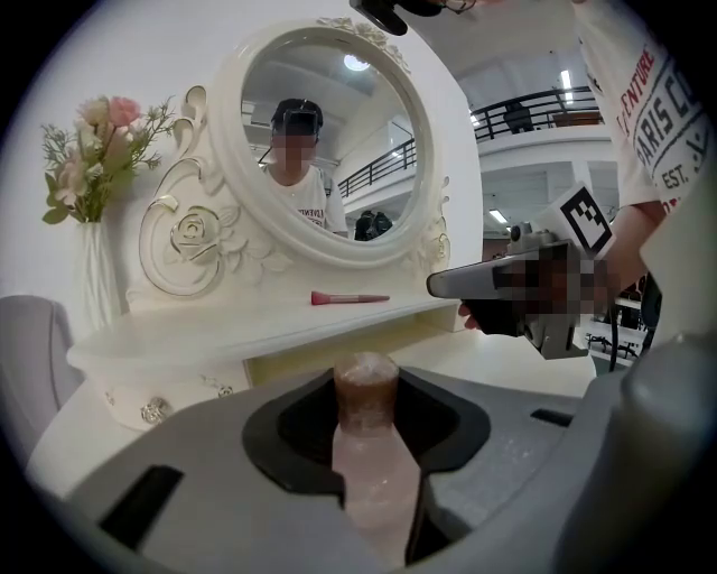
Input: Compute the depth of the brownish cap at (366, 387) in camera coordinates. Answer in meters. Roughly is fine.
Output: Somewhere near 0.08m.
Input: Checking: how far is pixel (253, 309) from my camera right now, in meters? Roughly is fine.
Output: I'd estimate 0.21m.
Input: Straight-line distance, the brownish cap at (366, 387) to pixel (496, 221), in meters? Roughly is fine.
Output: It comes to 5.38m.
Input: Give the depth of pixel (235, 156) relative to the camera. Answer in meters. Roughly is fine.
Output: It's roughly 0.16m from the lens.
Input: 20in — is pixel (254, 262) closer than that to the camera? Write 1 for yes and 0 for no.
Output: 1
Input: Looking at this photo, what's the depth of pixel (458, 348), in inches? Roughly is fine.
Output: Maybe 12in.
